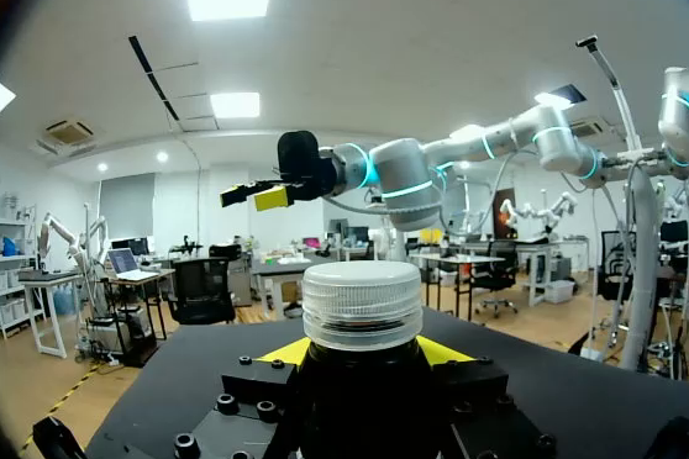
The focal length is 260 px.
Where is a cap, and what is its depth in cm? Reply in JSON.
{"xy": [363, 305], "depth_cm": 8.3}
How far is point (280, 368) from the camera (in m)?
0.077
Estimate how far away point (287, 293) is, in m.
2.572
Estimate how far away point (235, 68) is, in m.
1.546
